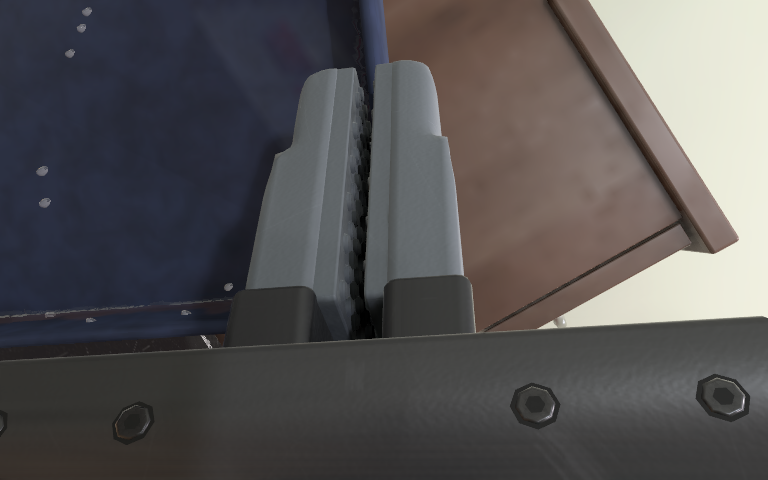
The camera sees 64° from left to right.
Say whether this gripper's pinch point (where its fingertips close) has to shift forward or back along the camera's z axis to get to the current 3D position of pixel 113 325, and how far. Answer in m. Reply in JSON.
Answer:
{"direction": "forward", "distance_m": 0.018}

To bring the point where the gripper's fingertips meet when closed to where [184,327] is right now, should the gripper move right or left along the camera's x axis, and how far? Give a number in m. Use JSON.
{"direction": "left", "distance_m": 0.045}

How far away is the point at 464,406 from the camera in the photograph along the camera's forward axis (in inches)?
2.48

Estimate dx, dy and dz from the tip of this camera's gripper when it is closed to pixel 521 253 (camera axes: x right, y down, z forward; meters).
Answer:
(0.106, 0.032, 0.343)

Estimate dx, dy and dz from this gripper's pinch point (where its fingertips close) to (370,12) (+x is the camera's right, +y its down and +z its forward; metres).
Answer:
(-0.002, -0.025, -0.005)

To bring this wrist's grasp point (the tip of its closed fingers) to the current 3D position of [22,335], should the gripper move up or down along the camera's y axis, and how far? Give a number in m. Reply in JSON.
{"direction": "down", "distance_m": 0.044}

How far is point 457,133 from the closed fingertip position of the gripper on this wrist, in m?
0.36

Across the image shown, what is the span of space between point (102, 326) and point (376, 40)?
0.09 m

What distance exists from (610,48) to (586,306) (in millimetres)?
528

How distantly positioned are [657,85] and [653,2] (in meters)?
0.12

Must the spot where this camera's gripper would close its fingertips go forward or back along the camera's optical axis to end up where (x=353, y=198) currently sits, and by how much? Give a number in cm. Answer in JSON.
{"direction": "back", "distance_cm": 3.2}

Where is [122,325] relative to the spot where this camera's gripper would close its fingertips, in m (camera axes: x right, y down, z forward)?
(-0.062, 0.042, 0.017)

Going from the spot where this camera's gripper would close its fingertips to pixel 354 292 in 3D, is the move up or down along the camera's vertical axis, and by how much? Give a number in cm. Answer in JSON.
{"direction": "down", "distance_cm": 2.9}

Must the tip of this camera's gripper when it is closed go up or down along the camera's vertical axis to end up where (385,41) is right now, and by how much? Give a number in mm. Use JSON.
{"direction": "up", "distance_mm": 24}

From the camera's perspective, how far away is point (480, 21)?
0.47m

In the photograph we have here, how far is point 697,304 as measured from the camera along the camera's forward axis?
0.88 m

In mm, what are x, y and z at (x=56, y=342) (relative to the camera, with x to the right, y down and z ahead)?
(-78, 24, 147)

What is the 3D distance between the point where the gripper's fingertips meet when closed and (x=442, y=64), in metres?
0.37

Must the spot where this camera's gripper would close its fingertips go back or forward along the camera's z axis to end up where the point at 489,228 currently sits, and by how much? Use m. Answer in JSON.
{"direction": "forward", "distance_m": 0.347}

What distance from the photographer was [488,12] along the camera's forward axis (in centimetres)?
47.3
